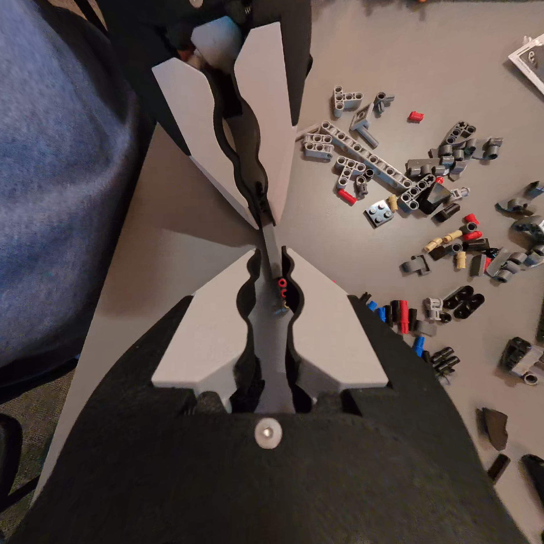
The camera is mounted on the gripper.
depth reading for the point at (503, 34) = 201 millimetres
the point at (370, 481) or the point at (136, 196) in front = The point at (370, 481)
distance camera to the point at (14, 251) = 136 millimetres
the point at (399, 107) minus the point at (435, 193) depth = 26 millimetres
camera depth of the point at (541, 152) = 183 millimetres
